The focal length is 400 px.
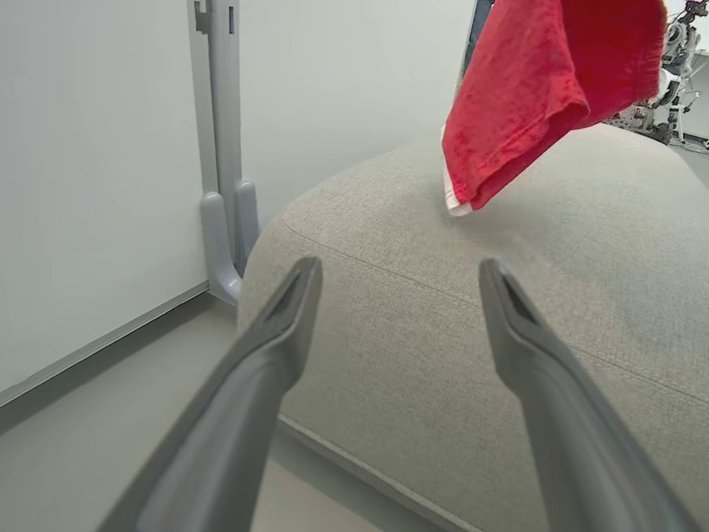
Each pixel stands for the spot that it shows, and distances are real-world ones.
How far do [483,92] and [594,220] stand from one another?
0.621ft

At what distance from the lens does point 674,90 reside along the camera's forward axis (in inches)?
93.19

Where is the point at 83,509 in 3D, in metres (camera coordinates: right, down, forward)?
(-0.303, 0.272, 0.457)

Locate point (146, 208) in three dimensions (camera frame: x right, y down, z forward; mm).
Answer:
(-284, -80, 556)

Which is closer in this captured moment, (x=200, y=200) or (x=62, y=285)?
(x=62, y=285)

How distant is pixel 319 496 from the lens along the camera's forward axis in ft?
1.622

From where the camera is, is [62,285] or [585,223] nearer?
[585,223]

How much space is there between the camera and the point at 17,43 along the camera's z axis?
36.9 cm

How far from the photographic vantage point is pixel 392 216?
380 millimetres

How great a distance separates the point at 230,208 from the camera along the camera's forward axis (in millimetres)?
687

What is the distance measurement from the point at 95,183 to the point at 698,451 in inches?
25.06

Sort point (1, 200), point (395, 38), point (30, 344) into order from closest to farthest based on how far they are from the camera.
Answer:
point (1, 200) → point (30, 344) → point (395, 38)

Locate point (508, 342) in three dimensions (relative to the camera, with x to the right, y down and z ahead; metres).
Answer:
(0.033, 0.016, 0.082)

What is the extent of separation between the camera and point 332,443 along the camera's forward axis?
42.7 cm

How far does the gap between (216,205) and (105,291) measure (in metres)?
0.198

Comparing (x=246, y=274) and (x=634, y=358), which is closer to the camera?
(x=634, y=358)

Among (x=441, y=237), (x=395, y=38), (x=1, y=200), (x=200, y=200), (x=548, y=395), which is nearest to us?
(x=548, y=395)

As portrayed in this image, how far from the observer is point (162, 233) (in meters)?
0.596

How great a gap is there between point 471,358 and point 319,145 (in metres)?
0.640

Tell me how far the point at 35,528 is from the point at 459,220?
556 mm

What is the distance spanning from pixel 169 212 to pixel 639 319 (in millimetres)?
590

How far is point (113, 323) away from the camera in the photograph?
58.4 cm

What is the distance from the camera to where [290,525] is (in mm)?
464
